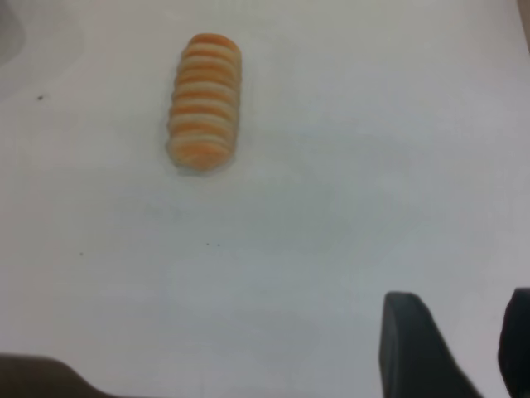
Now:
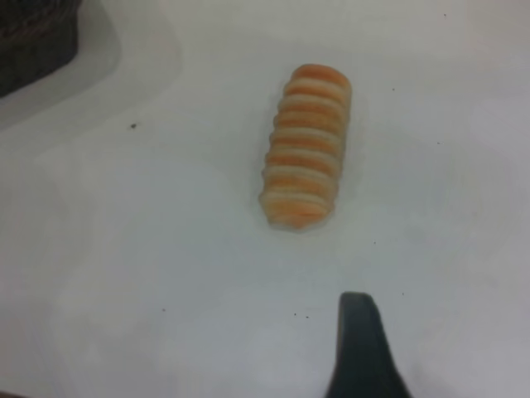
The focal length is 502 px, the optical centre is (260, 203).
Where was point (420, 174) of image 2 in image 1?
[305, 123]
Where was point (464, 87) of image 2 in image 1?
[334, 55]
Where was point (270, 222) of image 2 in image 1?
[178, 170]
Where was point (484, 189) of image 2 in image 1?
[358, 131]
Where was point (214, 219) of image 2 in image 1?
[125, 172]
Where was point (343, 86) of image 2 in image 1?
[233, 50]
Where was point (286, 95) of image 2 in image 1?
[184, 58]
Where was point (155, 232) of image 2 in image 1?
[68, 188]
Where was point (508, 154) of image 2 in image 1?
[374, 104]
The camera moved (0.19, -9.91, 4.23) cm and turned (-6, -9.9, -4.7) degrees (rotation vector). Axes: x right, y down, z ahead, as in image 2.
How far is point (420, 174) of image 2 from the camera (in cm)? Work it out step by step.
Match in image 1: (305, 123)
Lens distortion: small
With the camera's turn undone = (305, 123) rotated by (6, 9.9, 4.7) degrees = (406, 72)
Disparity in y = 72 − 174 = -102 px
Pixels from centre = 72 − 203 = -131 px
Depth = (focal length × move down − pixels from centre × move ahead) ÷ disparity = (502 × (-9.91) − (-131) × 4.23) ÷ (-102) = (-4974.82 − (-554.13)) ÷ (-102) = -4420.69 ÷ (-102) = 43.3 cm
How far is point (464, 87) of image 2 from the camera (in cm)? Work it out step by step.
Match in image 1: (334, 55)
Lens distortion: small
With the camera's turn undone = (334, 55) rotated by (6, 9.9, 4.7) degrees = (446, -2)
Disparity in y = -2 − 87 = -89 px
Pixels from centre = -2 − 203 = -205 px
Depth = (focal length × move down − pixels from centre × move ahead) ÷ disparity = (502 × (-9.91) − (-205) × 4.23) ÷ (-89) = (-4974.82 − (-867.15)) ÷ (-89) = -4107.67 ÷ (-89) = 46.2 cm
